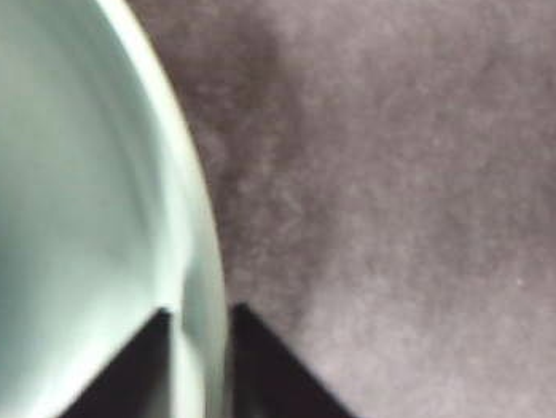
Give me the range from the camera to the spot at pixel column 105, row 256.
0.141 metres

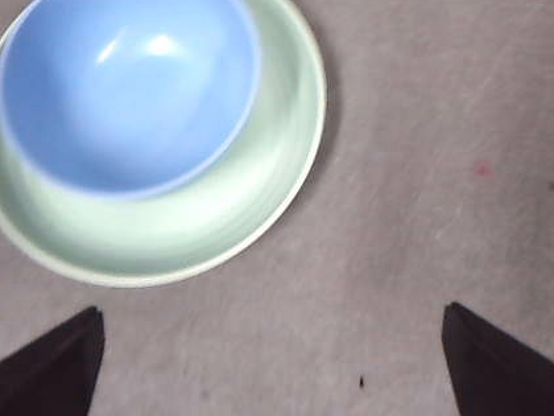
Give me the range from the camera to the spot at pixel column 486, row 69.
0.355 metres

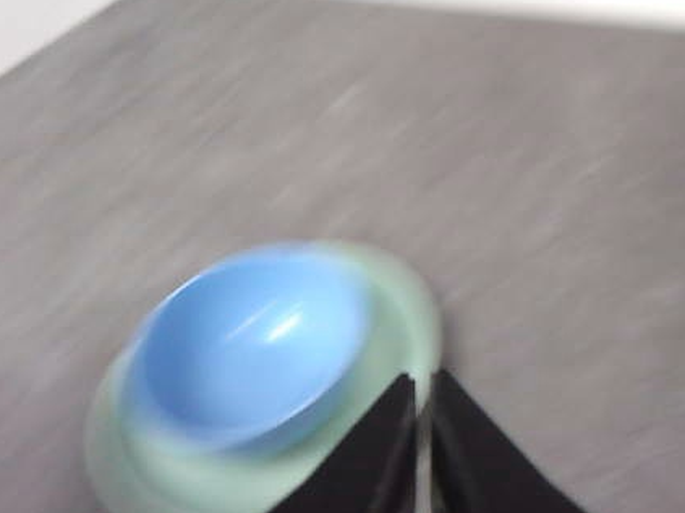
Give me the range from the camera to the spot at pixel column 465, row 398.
0.110 metres

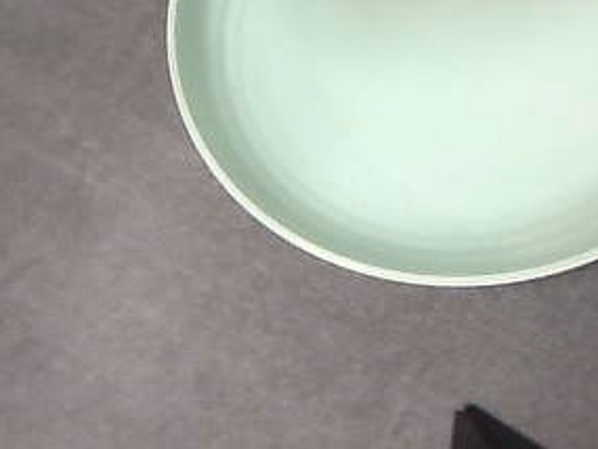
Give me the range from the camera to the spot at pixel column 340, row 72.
0.352 metres

